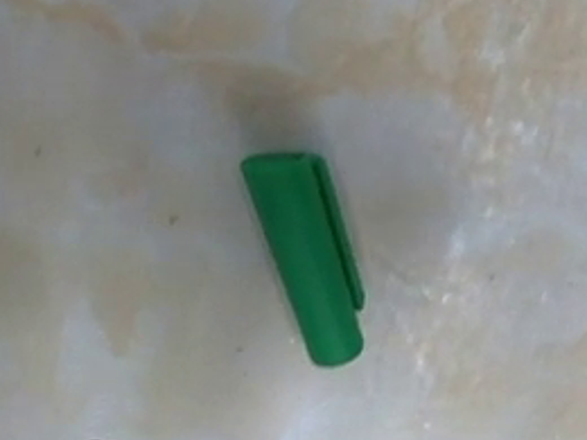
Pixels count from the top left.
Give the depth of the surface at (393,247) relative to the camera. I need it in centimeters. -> 18.7 cm
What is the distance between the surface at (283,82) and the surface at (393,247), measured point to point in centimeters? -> 3.8 cm
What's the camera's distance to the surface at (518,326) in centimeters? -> 19.7 cm
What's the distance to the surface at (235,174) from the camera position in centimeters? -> 17.7 cm
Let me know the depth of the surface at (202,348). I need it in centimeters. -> 18.8 cm
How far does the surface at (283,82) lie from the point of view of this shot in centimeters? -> 17.3 cm
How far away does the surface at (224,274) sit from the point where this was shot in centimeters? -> 18.3 cm
